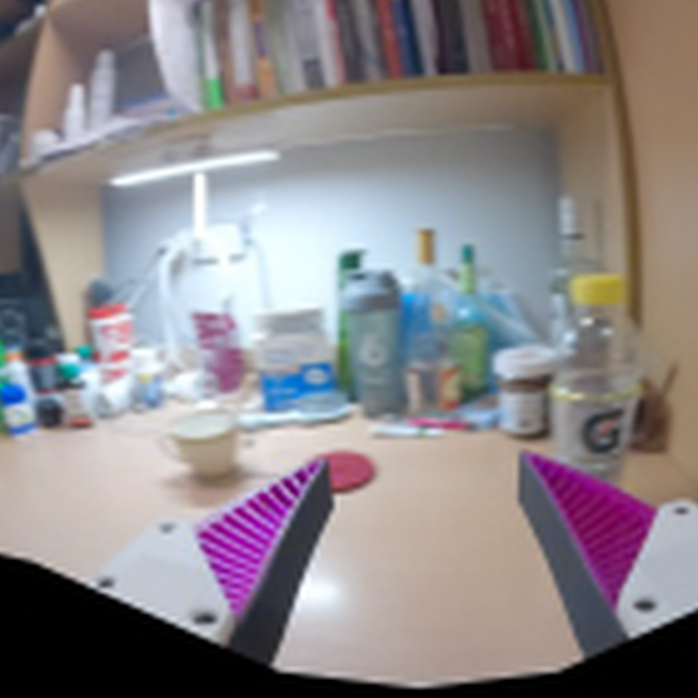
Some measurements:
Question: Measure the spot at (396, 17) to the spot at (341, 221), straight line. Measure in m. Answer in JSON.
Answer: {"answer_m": 0.49}

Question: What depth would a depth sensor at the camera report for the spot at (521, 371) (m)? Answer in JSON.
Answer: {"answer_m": 0.53}

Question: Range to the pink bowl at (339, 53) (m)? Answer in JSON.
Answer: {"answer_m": null}

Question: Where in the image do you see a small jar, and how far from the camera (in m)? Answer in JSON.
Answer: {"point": [521, 391], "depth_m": 0.53}

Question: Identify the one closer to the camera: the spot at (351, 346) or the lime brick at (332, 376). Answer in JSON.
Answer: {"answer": null}

